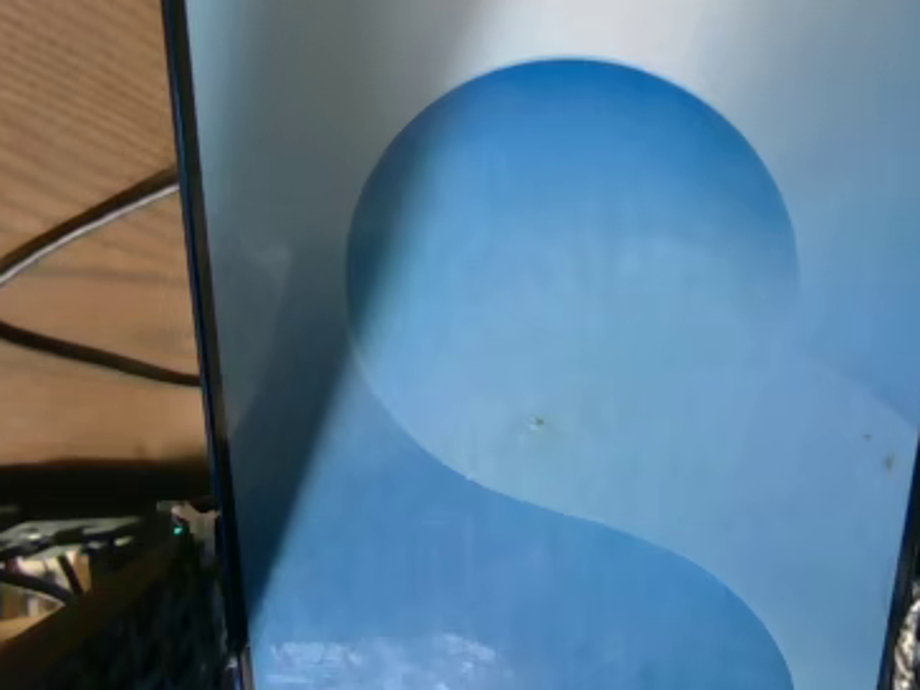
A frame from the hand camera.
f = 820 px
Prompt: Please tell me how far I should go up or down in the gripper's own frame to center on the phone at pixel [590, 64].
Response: Up 2.3 in.

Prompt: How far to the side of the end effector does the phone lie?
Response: Right 0.1 in.

